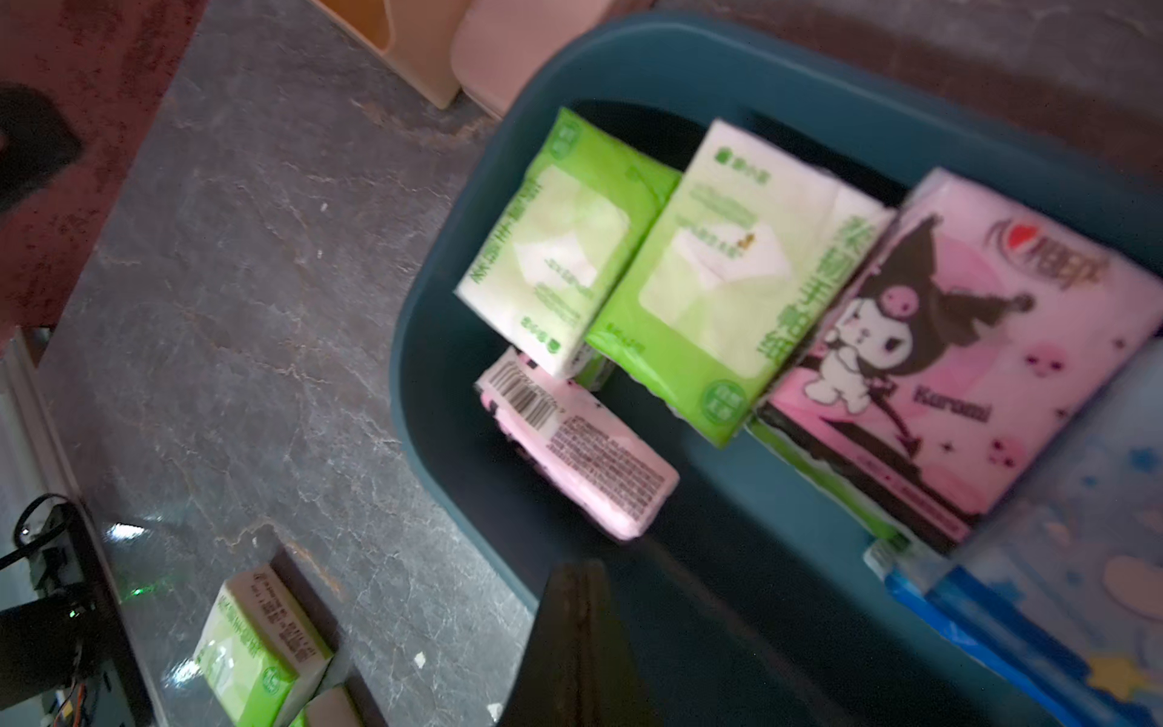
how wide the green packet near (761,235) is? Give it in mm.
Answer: Approx. 51 millimeters.
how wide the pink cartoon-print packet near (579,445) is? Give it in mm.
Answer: Approx. 30 millimeters.
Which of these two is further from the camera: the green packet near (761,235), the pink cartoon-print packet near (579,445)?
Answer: The pink cartoon-print packet.
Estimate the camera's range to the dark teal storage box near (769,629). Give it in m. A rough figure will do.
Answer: Approx. 0.15 meters.
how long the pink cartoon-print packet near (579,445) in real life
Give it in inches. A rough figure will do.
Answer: Approx. 3 inches.
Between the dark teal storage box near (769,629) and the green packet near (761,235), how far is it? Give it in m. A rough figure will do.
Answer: Approx. 0.14 meters.
